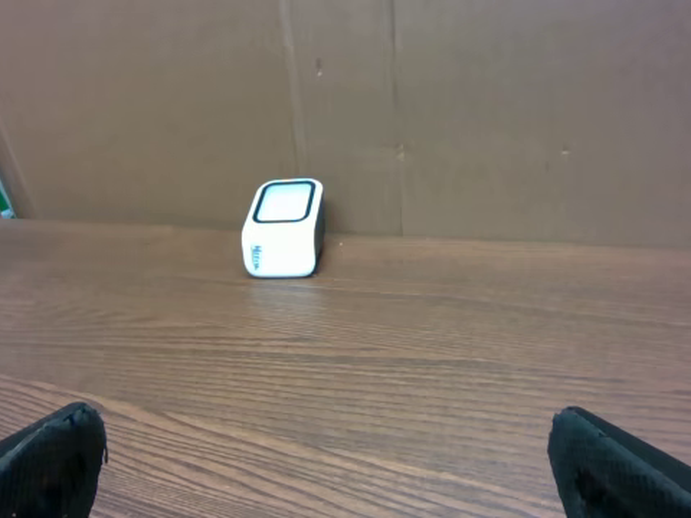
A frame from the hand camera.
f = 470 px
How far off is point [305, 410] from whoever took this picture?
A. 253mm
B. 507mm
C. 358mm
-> C
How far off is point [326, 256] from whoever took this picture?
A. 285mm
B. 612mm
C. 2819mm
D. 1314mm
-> B
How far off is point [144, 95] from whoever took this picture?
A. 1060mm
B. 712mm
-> B
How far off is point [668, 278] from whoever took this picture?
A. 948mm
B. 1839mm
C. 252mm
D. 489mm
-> D
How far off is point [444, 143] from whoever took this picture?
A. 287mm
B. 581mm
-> B
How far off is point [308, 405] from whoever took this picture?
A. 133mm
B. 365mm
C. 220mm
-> B
